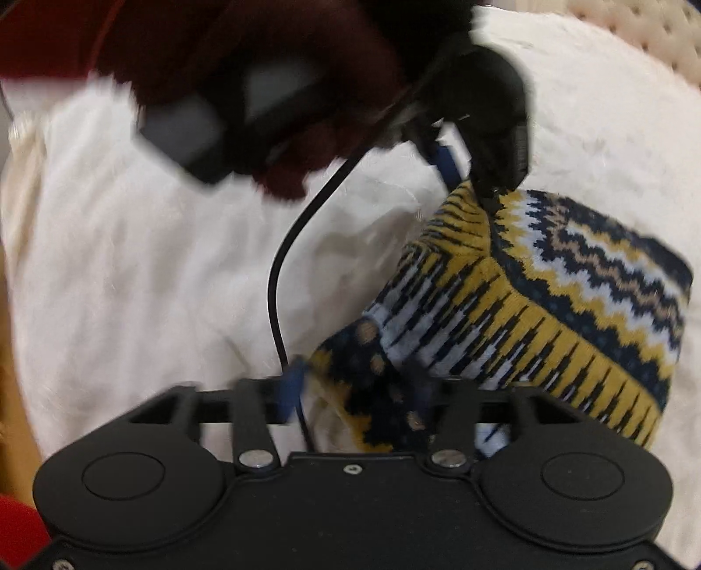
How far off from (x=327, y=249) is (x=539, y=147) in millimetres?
261

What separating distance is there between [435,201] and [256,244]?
0.456 feet

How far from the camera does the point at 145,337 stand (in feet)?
0.60

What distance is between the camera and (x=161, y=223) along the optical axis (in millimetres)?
233

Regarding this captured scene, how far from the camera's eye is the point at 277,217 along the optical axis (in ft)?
0.77

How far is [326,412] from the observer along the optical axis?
16.1 centimetres

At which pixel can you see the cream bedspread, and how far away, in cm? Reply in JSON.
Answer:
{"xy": [132, 263], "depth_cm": 21.3}

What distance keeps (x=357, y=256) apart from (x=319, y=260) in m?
0.03

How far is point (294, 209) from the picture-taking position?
23.9 centimetres

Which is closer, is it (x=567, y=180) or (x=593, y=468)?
(x=593, y=468)

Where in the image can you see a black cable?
(274, 272)

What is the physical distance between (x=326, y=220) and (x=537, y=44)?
2.500ft

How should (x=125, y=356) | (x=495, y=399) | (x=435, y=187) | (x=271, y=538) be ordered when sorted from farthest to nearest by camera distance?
(x=435, y=187) → (x=125, y=356) → (x=495, y=399) → (x=271, y=538)

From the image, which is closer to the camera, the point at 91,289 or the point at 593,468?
the point at 593,468

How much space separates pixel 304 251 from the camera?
21.7 centimetres

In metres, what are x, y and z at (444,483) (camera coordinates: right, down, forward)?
(0.016, 0.035, 0.050)

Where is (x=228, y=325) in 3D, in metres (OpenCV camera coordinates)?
(-0.079, 0.021, 0.189)

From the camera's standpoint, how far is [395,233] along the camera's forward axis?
0.732 ft

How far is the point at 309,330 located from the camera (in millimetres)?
186
